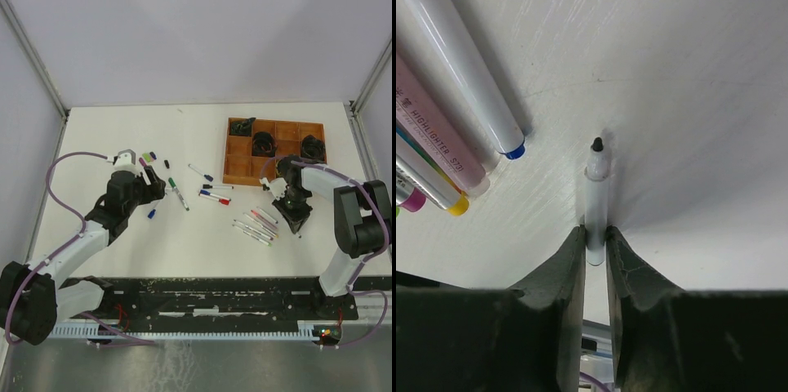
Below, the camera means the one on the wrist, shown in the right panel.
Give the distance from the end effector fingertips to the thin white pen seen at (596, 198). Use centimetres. 3.2 centimetres.
